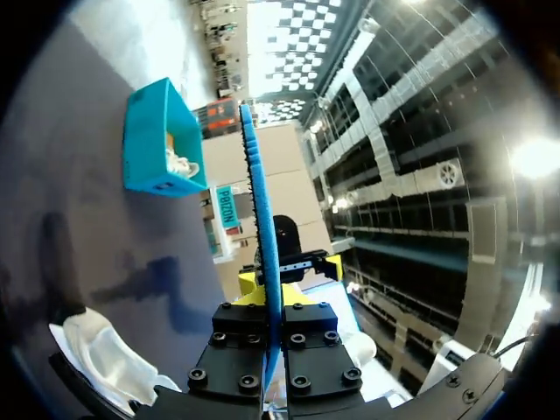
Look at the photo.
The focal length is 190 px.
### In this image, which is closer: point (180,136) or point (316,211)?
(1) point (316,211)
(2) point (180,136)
2

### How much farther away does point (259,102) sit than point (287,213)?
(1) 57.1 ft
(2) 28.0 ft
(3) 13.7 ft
3

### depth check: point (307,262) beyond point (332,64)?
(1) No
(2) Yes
1

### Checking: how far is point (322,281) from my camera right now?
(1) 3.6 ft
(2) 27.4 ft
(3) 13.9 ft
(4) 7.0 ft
4

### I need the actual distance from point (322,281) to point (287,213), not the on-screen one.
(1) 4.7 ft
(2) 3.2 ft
2

